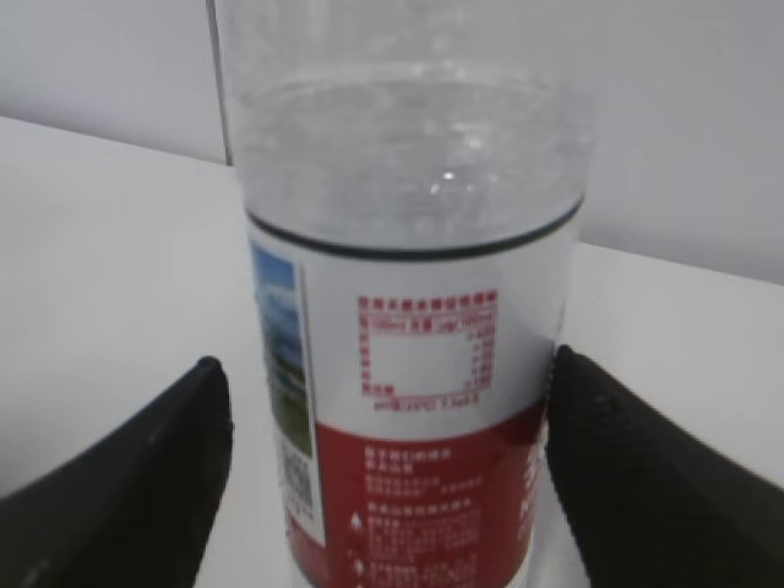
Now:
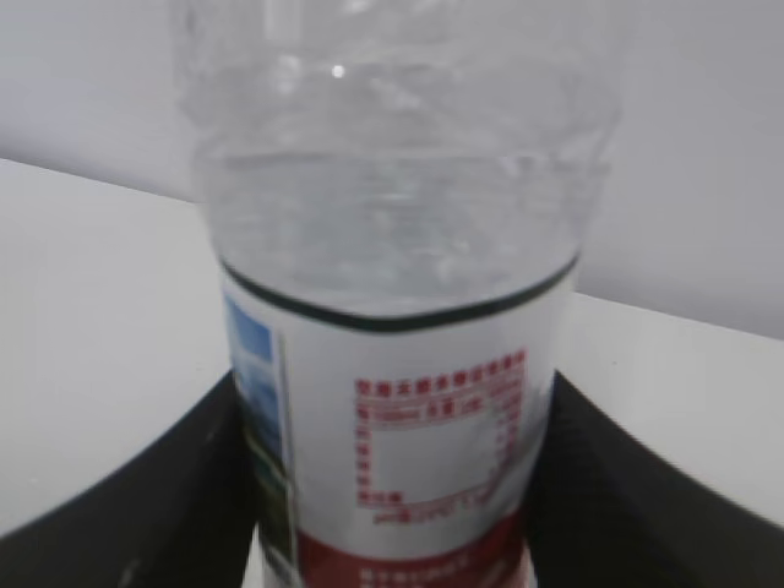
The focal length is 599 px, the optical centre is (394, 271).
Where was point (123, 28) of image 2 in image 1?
[148, 20]
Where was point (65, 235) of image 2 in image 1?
[100, 213]
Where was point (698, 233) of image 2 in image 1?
[676, 207]
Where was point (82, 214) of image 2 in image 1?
[114, 194]
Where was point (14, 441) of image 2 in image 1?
[75, 386]
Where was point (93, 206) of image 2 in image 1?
[123, 186]
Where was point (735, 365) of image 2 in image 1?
[700, 324]
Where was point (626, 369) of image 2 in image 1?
[603, 327]
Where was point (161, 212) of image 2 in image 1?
[185, 191]
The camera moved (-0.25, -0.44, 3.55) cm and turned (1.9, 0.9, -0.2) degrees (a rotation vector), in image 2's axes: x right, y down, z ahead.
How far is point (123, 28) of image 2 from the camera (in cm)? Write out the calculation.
In image 1: (148, 20)
Lens distortion: small
Corrected for the turn = (148, 20) rotated by (-1.9, -0.9, 0.2) degrees = (141, 41)
Disparity in x = 141 - 123 = 18 px
Pixels from centre = 141 - 394 = -253 px
Depth = (focal length * move right - pixels from centre * move ahead) / disparity = (599 * (-0.25) - (-253) * 3.55) / 18 = (-149.75 - (-898.15)) / 18 = 748.4 / 18 = 41.6 cm
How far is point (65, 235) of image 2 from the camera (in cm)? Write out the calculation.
In image 1: (100, 213)
Lens distortion: small
Corrected for the turn = (100, 213) rotated by (-1.9, -0.9, 0.2) degrees = (89, 232)
Disparity in x = 89 - 65 = 24 px
Pixels from centre = 89 - 394 = -305 px
Depth = (focal length * move right - pixels from centre * move ahead) / disparity = (599 * (-0.25) - (-305) * 3.55) / 24 = (-149.75 - (-1082.75)) / 24 = 933 / 24 = 38.9 cm
